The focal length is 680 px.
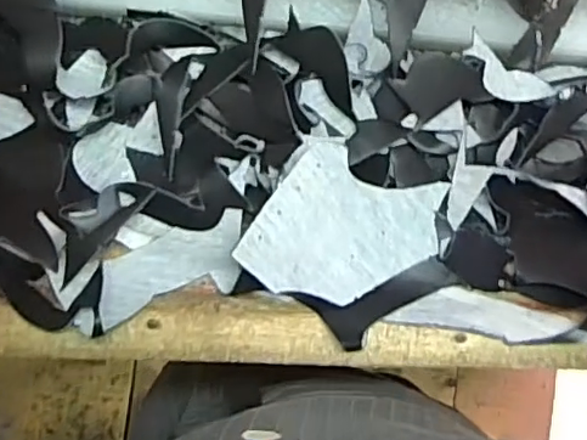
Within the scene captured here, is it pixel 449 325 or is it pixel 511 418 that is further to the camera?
pixel 511 418

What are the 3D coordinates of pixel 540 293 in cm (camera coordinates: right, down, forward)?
(17.7, 5.3, 47.9)

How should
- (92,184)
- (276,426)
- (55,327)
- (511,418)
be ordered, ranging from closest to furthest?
(276,426)
(55,327)
(92,184)
(511,418)

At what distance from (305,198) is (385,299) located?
0.287 ft

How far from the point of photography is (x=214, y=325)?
0.441 m

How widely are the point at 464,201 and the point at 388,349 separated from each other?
0.391ft

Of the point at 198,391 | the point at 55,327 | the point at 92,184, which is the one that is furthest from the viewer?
the point at 198,391

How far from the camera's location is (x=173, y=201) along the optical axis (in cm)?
46.7

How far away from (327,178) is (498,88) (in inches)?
5.61

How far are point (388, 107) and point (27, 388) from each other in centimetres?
105.3

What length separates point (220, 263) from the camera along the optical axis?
471 mm

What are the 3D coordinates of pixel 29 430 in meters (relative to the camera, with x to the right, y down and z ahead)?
(-0.482, 0.387, 1.289)

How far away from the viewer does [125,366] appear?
4.297 ft

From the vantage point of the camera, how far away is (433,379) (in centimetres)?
134.3

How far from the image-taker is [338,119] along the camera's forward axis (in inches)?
19.39

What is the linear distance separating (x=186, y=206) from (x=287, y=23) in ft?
0.466

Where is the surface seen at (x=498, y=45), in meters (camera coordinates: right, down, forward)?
(0.145, -0.124, 0.475)

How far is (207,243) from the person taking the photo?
1.551ft

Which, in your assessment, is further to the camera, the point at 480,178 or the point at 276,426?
the point at 480,178

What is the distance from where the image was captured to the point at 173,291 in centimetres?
47.1

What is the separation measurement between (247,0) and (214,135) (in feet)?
0.306

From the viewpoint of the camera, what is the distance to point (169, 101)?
481 mm
